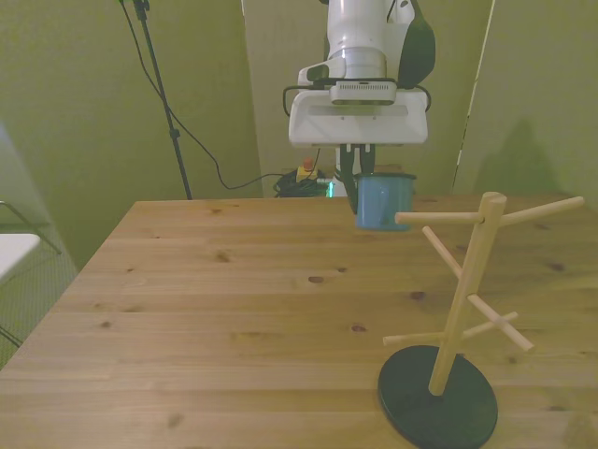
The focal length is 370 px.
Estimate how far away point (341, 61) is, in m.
0.508
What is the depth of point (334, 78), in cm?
51.1
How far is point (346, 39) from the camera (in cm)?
51.3
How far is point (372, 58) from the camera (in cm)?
50.6
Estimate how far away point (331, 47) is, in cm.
53.8
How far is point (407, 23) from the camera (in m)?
0.595
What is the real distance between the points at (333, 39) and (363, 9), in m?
0.056
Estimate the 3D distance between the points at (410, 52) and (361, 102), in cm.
13.8
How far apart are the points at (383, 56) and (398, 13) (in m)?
0.196
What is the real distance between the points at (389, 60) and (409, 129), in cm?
14.6
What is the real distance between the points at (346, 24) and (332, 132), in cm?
15.0
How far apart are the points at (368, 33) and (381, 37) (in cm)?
2.6
